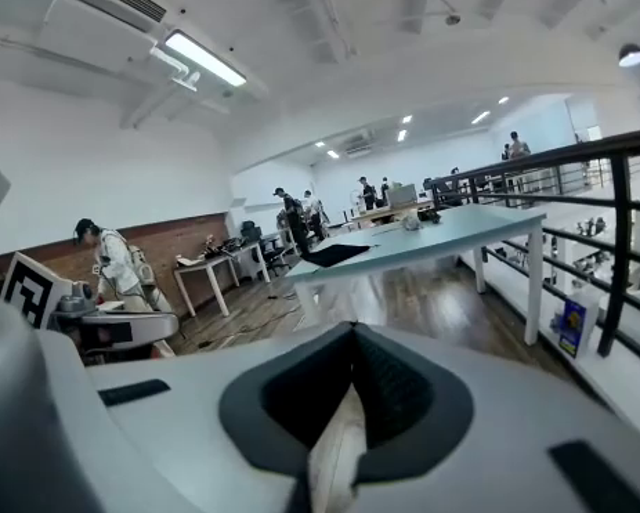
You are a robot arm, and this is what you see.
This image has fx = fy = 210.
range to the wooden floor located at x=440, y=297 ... 5 feet.
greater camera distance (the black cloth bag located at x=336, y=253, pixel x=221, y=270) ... Pixel x=221, y=270.
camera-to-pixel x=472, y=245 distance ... 2 feet.
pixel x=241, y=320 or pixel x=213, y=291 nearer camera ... Pixel x=241, y=320.
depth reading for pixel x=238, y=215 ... 13 feet.
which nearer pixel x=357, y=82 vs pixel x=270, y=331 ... Pixel x=270, y=331.
